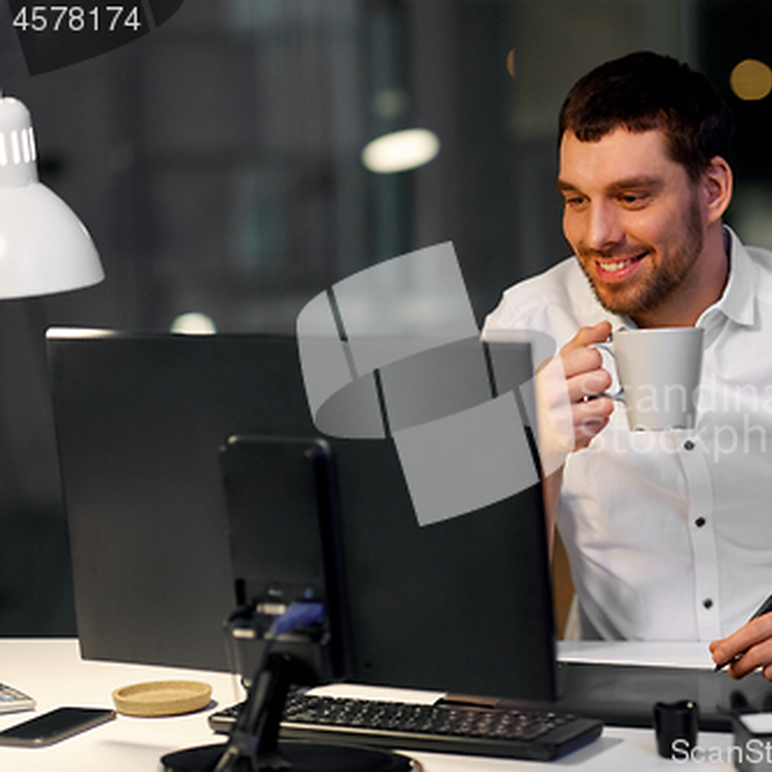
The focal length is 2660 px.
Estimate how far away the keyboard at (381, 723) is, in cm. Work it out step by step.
Edge pixels: (213, 713), (592, 743)
Real size ~ 31.7 cm
Size in pixels = sqrt((592 - 213)**2 + (743 - 713)**2) = 380 px
Distance = focal length * real size / size in pixels = 2660 * 31.7 / 380 = 221.9 cm
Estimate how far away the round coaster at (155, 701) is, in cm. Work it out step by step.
Edge pixels: (113, 702), (211, 694)
Real size ~ 8.6 cm
Size in pixels = sqrt((211 - 113)**2 + (702 - 694)**2) = 98 px
Distance = focal length * real size / size in pixels = 2660 * 8.6 / 98 = 233.4 cm
